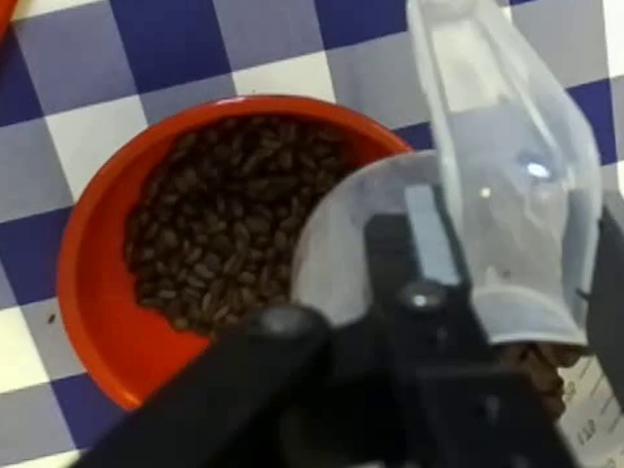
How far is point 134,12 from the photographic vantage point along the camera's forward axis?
15.63 inches

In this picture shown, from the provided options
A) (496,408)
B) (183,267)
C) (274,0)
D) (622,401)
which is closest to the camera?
(496,408)

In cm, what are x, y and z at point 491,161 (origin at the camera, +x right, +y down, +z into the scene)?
(3.3, -1.4, 17.7)

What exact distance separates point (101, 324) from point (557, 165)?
11.19 inches

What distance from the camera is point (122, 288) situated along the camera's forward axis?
0.437 metres

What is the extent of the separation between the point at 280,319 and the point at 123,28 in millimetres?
304

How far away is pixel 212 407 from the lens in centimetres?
10.8

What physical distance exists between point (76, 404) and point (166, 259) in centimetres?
10.6

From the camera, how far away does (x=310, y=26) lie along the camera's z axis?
15.99 inches

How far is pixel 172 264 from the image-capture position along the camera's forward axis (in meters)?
0.434

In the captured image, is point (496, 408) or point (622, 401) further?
point (622, 401)

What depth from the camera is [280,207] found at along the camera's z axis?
428mm

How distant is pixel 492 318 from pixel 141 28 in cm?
28.0

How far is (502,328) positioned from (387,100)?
0.278 metres

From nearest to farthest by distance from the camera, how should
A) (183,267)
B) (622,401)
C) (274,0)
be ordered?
(622,401)
(274,0)
(183,267)

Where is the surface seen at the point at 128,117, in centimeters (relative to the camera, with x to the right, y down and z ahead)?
(-8.0, -5.2, 41.9)

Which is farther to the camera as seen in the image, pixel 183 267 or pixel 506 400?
pixel 183 267

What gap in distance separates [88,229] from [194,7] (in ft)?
0.335

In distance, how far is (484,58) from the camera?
0.201 meters

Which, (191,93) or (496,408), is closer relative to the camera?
(496,408)

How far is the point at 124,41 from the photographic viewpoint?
403 mm

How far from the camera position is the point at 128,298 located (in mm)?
440

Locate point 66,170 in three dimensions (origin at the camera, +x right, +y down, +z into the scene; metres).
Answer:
(-0.110, -0.029, 0.429)
